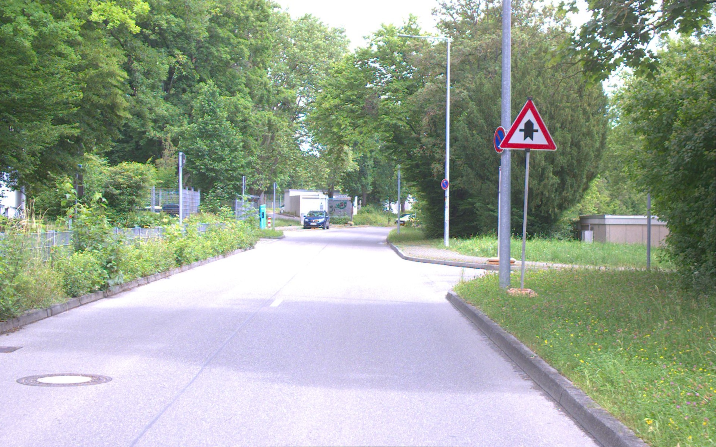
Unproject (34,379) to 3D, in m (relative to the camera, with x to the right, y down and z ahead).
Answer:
(-2.73, 1.36, 10.85)

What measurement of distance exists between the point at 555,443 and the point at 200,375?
154 inches

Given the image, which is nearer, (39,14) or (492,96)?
(39,14)

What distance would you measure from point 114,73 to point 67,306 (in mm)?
26660

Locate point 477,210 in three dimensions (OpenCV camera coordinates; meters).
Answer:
(6.34, -0.45, 66.64)

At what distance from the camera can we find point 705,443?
23.0ft

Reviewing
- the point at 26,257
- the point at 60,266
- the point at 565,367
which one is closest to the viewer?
the point at 565,367

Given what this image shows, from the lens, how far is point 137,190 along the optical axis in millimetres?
61233

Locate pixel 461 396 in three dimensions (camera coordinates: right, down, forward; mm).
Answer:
(862, 1432, 10359)

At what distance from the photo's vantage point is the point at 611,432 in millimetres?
8227

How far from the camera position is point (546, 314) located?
566 inches

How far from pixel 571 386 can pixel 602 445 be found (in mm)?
1843

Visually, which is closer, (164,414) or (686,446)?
(686,446)

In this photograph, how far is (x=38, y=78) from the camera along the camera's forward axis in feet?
135

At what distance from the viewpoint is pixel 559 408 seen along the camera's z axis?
978 centimetres

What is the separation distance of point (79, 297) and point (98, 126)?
2577 cm

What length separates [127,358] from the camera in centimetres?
1226

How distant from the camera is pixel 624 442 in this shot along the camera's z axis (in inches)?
308

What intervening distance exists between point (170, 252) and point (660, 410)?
744 inches

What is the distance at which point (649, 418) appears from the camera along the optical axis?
321 inches

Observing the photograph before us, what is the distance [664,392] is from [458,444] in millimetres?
1493

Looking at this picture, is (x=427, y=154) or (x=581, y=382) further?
(x=427, y=154)

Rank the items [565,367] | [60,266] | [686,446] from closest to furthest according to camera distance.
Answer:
[686,446]
[565,367]
[60,266]
